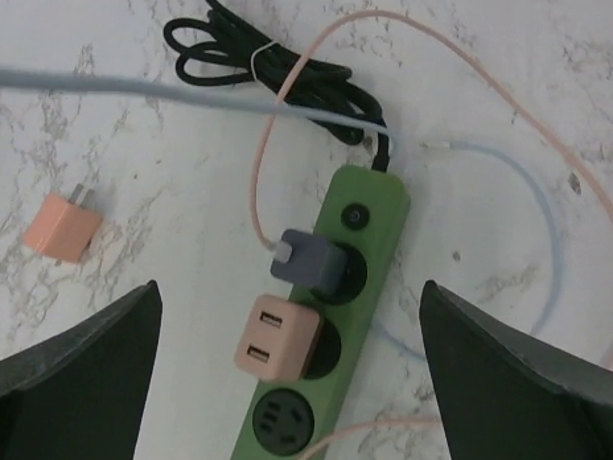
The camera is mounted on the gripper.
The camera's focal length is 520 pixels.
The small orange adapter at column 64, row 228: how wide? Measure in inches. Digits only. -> 1.7
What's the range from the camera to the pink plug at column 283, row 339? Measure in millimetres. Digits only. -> 255
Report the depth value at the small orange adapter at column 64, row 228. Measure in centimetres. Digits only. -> 37.5
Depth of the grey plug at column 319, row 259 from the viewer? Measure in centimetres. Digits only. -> 27.0
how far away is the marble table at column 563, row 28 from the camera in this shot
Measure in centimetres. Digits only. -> 32.8
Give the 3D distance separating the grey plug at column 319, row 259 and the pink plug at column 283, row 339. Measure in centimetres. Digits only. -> 4.5
